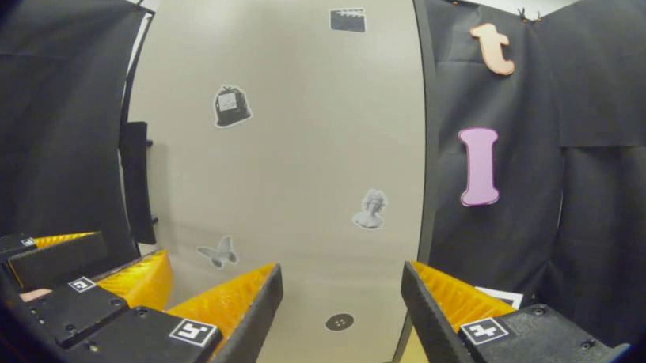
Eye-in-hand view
depth to pixel (390, 274): 278 mm
depth to pixel (294, 112): 238 mm
pixel (443, 155) depth (from camera): 757 mm
camera-to-pixel (533, 81) distance: 682 mm
pixel (406, 72) distance to camera: 255 mm
camera-to-pixel (525, 74) distance: 690 mm
depth to pixel (365, 150): 255 mm
3D distance between pixel (533, 81) and pixel (406, 72): 882 mm
